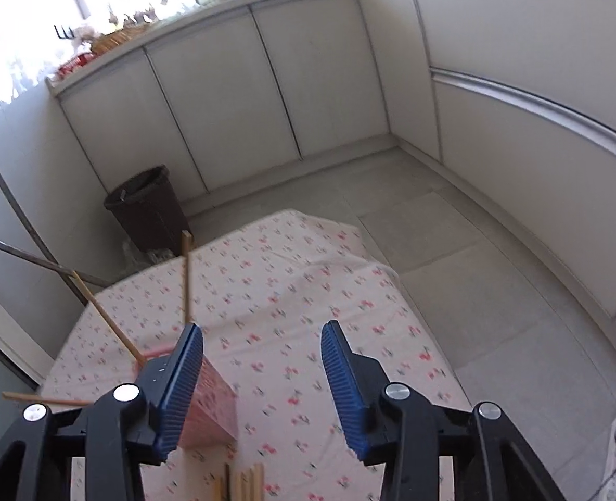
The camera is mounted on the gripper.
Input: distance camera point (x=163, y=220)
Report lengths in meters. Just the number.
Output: 0.989
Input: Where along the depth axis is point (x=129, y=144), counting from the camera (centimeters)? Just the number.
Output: 104.0
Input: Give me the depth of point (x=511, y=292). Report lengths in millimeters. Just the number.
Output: 639
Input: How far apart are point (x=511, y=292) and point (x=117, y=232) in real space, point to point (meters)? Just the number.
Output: 1.342
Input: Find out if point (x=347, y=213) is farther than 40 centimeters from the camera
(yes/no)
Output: Yes.
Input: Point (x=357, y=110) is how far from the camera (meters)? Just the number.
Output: 1.190
